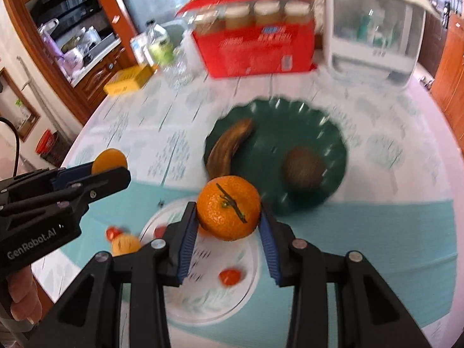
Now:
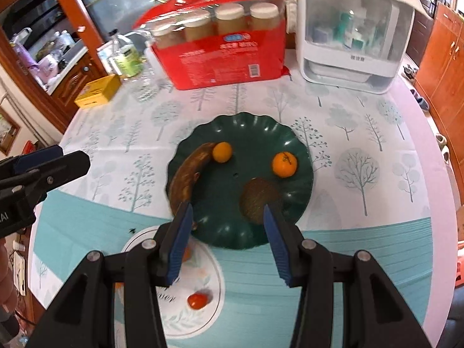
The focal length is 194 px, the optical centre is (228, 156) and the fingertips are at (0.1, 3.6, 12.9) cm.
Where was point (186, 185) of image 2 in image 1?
[226, 155]
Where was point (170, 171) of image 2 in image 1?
[208, 144]
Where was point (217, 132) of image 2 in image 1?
[254, 112]
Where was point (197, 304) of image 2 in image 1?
[229, 280]
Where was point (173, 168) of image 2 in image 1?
[211, 141]
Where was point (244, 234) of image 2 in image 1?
[285, 201]
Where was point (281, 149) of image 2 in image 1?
[316, 128]
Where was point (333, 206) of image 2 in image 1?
[366, 181]
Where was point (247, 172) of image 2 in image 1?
[284, 146]
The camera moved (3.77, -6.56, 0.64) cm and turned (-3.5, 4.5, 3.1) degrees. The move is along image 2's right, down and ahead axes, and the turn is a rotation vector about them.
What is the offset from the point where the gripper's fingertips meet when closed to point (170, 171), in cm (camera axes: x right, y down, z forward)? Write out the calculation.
Same point in image 1: (208, 144)
Lens distortion: small
Without the rotation = (208, 144) rotated by (3.5, -4.5, -3.1) degrees = (191, 133)
Disparity in y = 133 - 171 = -38 px
Pixels from centre = 133 - 156 = -23 px
Depth = (focal length * move down - pixels from centre * move ahead) / disparity = (194 * (-6.56) - (-23) * 0.64) / (-38) = (-1272.64 - (-14.72)) / (-38) = -1257.92 / (-38) = 33.1 cm
Right of the camera: about -10.2 cm
Down from the camera: about 2.7 cm
Offset = (right, down, depth) - fingertips = (-10.2, 2.7, 33.1) - (0.1, 3.6, 12.9) = (-10.3, -0.9, 20.2) cm
Between the fingers? no
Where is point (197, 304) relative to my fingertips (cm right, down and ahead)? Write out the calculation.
Same point in image 1: (229, 280)
Lens distortion: too large to triangulate
Depth: about 21.2 cm
Right of the camera: about -4.4 cm
Down from the camera: about 20.9 cm
Offset = (right, down, depth) - fingertips = (-4.4, 20.9, 21.2) - (0.1, 3.6, 12.9) = (-4.5, 17.3, 8.3) cm
Between the fingers? no
